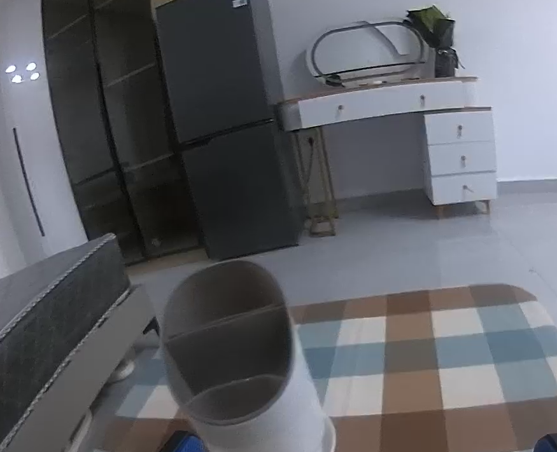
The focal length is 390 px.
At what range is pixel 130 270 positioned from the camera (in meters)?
2.280

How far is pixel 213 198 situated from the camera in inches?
77.43

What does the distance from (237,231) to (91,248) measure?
949mm

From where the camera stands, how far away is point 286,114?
6.063ft

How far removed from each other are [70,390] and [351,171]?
76.48 inches

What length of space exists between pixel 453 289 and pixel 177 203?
1804 millimetres

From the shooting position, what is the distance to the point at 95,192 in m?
2.192

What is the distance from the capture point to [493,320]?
0.436 metres

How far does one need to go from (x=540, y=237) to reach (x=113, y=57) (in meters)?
2.356

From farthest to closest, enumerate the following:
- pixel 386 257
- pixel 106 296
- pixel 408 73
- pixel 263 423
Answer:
pixel 408 73 > pixel 386 257 > pixel 106 296 > pixel 263 423

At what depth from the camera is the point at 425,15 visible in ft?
5.931

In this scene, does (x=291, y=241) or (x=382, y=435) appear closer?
(x=382, y=435)

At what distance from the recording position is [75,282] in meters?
1.003

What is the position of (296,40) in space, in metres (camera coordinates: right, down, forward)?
(0.048, -1.113, 2.157)

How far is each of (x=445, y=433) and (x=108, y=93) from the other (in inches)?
89.01

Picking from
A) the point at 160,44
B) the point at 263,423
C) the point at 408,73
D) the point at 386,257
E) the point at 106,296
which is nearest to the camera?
the point at 263,423

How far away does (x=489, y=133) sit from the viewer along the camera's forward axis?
5.526ft

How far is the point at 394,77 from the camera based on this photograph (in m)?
2.083

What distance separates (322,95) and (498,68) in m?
1.128

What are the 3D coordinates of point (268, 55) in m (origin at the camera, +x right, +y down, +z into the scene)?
(-0.093, -0.904, 1.941)

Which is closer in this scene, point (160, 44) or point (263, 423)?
point (263, 423)

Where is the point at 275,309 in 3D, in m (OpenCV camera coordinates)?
(-0.003, 0.064, 0.299)

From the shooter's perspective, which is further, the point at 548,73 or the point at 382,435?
the point at 548,73
